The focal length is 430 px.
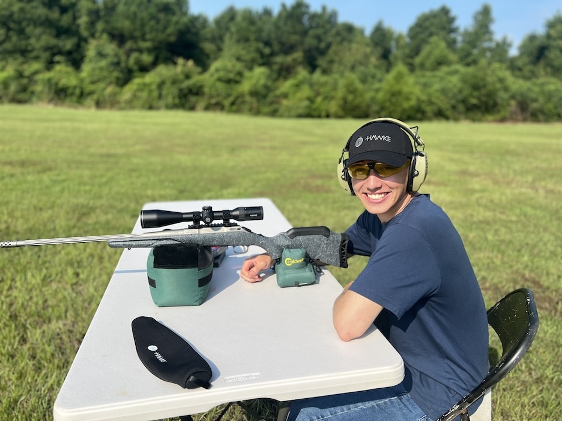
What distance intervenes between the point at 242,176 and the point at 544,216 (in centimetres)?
668

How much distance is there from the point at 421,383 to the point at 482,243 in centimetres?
497

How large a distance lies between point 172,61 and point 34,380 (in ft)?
179

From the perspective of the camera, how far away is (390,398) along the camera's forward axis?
186 centimetres

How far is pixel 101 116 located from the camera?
27828 millimetres

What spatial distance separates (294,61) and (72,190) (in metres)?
54.0

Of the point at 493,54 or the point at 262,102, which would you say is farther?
the point at 493,54

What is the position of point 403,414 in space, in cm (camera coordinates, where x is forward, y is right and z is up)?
(178, 51, -84)

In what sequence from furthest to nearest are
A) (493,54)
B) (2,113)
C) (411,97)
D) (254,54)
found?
(493,54), (254,54), (411,97), (2,113)

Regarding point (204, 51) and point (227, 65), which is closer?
point (227, 65)

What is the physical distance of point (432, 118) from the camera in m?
40.6

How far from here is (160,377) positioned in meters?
1.38

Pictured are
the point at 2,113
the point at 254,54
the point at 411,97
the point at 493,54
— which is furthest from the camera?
the point at 493,54

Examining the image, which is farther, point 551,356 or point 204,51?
point 204,51

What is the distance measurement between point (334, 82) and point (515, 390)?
4188cm

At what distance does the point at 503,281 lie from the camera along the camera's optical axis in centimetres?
493

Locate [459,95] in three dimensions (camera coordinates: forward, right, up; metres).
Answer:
(41.25, 17.09, 11.05)

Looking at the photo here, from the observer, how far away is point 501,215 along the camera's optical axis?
25.6 ft

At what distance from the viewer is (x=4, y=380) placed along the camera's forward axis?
3020 millimetres

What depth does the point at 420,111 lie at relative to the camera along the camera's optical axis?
4053cm

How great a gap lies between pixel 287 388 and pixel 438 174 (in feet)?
38.5

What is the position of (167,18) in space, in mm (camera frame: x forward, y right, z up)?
(52844, -13871, 23548)

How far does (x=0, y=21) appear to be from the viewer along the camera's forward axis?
46.6 meters
